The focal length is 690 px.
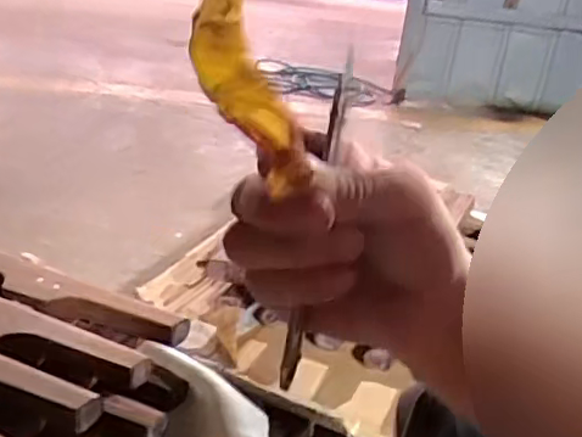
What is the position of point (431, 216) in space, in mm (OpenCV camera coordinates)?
(56, -1, 277)

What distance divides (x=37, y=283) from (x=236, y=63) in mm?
987

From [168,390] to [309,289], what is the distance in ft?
2.508

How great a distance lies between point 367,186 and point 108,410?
2.517ft

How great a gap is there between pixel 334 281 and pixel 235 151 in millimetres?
2365

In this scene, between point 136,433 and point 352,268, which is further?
point 136,433

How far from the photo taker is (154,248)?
6.284 ft

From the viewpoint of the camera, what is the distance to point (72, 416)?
0.821 m

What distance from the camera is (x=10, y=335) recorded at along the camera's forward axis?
0.936 m

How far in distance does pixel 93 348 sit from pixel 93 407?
0.106 meters

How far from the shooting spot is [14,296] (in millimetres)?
1033

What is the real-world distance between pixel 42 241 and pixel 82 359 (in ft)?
3.422

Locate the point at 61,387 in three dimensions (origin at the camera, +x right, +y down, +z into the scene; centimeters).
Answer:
(-27.5, 20.3, 83.7)

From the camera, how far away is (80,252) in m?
1.908

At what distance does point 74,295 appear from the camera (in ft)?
3.464

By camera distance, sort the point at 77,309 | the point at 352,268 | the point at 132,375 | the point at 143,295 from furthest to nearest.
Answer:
the point at 143,295
the point at 77,309
the point at 132,375
the point at 352,268

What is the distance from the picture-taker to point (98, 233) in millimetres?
1917

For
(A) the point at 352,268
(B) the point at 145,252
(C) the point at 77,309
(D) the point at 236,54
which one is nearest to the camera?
(D) the point at 236,54

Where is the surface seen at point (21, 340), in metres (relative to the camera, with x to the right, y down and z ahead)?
(-0.362, 0.163, 0.934)

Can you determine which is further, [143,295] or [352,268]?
[143,295]

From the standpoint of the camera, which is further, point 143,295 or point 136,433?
point 143,295

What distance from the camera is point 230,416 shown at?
3.027 ft

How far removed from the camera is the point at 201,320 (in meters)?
1.226
